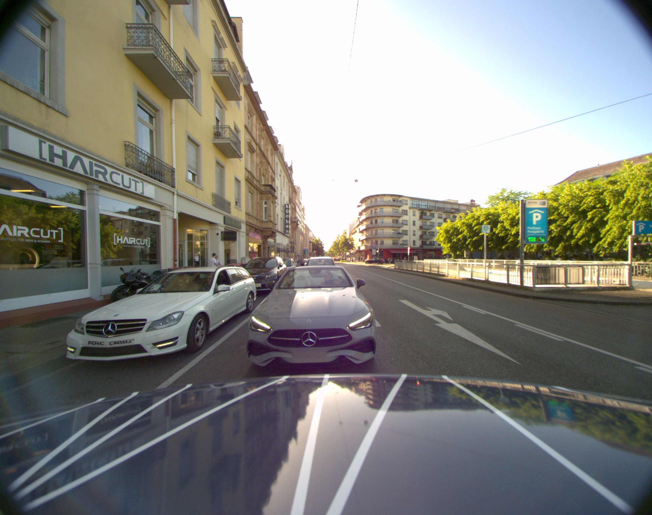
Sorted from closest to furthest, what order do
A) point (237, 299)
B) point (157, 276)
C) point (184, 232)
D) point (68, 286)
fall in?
point (237, 299), point (68, 286), point (157, 276), point (184, 232)

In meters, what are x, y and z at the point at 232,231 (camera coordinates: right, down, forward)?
(-7.02, -2.08, 16.95)

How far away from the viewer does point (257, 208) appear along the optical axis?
73.4 ft

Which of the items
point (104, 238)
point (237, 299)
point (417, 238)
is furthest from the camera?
point (417, 238)

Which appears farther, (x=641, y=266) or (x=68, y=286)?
(x=641, y=266)

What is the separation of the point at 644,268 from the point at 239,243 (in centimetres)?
2665

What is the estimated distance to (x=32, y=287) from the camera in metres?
5.42

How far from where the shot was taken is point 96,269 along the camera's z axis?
22.0ft

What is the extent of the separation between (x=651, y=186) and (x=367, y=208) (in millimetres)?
52922

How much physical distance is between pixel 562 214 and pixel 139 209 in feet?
94.2

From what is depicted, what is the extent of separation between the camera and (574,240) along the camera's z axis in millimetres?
18297

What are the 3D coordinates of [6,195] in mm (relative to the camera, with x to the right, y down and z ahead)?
(-6998, -1402, 4990)

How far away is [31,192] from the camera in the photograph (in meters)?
6.94

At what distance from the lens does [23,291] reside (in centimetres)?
525

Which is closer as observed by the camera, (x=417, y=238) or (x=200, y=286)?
(x=200, y=286)

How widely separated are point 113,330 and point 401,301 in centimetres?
775

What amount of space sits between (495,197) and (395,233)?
22296mm

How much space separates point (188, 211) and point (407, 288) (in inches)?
459

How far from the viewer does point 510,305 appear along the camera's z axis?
26.0 feet

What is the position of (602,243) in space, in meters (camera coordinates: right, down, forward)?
(19.69, -1.18, 16.39)

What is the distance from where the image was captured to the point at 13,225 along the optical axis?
875cm

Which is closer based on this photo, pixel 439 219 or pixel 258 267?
pixel 258 267

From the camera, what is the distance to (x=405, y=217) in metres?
63.3
